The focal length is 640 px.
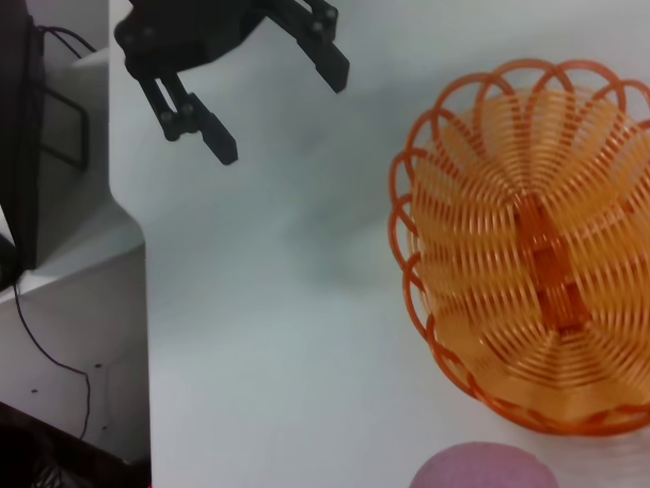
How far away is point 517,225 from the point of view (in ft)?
1.000

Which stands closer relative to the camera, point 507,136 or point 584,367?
point 584,367

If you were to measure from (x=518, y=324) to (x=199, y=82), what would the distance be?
288mm

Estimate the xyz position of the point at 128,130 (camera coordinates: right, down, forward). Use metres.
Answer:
(-0.137, -0.079, 0.457)

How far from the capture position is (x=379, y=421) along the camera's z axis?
11.29 inches

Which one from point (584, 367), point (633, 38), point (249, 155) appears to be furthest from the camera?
point (249, 155)

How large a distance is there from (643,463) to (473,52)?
0.244 meters

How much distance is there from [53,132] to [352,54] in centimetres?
53.0

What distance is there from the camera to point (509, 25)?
38.8cm

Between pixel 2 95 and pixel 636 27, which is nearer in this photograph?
pixel 636 27

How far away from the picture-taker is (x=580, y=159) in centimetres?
30.2

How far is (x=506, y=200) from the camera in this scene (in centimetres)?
31.2

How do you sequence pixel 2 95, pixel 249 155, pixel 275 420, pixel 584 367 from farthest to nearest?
pixel 2 95
pixel 249 155
pixel 275 420
pixel 584 367

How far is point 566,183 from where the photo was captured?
0.304m

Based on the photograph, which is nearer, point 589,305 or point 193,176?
point 589,305

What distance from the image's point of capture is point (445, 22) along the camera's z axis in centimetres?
40.7

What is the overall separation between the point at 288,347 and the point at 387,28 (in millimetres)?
225

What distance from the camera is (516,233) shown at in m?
0.303

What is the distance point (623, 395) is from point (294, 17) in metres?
0.222

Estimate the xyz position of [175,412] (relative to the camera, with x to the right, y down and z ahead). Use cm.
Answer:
(-7.4, 8.4, 32.4)

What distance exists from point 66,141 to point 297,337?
23.31 inches

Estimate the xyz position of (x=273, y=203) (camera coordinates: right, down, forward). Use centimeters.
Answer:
(-3.0, -2.4, 37.5)

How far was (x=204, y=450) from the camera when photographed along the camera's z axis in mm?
308
